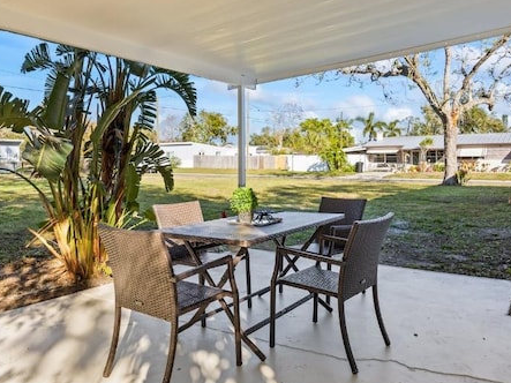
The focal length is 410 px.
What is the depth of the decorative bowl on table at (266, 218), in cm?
316.7
